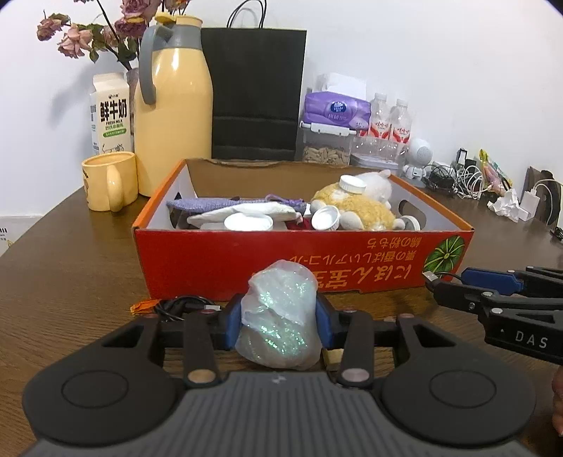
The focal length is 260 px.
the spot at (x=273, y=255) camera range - 19.6 cm
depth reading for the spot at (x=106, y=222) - 31.9 cm
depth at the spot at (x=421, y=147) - 60.4 cm
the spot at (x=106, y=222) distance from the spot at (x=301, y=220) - 27.7 cm
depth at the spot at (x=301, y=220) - 26.8 cm
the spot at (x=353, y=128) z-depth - 48.9 cm
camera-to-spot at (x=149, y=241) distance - 17.4 cm
